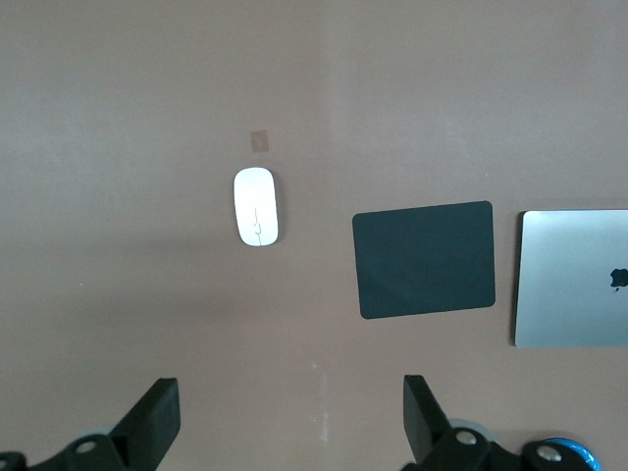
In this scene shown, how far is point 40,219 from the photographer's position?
0.559m

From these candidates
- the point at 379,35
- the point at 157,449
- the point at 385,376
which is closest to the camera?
the point at 157,449

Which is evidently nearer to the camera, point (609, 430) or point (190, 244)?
point (190, 244)

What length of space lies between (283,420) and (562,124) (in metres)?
0.617

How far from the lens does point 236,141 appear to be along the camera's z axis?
1.787 ft

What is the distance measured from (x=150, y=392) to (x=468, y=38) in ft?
1.899

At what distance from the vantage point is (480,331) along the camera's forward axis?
58.8cm

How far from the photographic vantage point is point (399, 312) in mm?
583

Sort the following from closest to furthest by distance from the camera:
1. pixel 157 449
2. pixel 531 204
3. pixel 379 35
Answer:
pixel 157 449 < pixel 379 35 < pixel 531 204

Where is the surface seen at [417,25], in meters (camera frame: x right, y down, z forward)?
(0.139, -0.297, 0.521)

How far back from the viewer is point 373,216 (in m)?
0.561

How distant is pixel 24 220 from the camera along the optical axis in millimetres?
559

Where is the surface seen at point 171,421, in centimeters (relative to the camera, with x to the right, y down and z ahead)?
(-5.6, 6.9, 14.4)

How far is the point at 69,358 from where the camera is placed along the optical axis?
0.592m

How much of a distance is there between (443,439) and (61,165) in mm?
623

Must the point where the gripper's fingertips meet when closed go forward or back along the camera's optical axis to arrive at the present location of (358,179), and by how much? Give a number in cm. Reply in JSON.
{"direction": "forward", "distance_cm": 38.9}

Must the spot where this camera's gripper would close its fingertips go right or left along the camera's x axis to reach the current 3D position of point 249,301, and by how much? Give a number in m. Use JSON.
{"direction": "left", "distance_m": 0.092}

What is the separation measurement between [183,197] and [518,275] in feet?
1.689

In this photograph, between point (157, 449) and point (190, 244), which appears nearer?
point (157, 449)

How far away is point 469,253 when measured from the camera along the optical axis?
0.570 m

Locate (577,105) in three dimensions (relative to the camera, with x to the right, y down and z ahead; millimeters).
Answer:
(372, -192, 538)

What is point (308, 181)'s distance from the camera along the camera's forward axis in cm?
55.4

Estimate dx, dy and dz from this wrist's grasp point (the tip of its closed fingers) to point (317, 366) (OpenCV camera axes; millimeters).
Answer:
(11, 136, 431)

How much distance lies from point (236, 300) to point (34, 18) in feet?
1.573

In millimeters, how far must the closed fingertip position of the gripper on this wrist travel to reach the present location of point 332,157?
426

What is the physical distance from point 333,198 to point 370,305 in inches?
6.79

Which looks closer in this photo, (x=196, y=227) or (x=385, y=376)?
(x=196, y=227)
